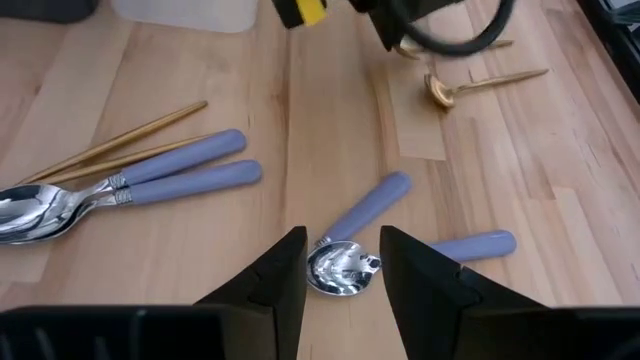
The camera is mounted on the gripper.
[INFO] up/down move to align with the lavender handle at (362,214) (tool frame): Down: 1.9 inches
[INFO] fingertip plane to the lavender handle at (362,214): 4.5 inches
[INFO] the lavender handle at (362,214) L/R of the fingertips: Right
